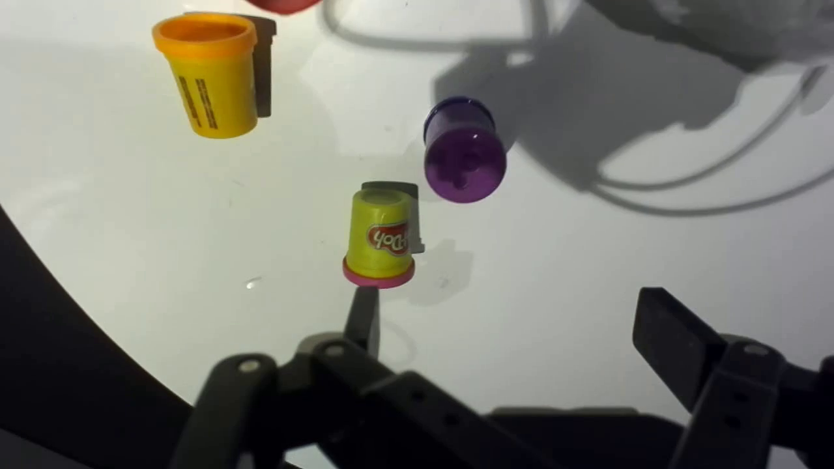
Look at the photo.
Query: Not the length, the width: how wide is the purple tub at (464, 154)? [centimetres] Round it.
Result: 4 centimeters
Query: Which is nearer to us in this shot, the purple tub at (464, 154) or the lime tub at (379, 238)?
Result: the purple tub
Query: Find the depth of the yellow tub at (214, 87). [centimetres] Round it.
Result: 25 centimeters
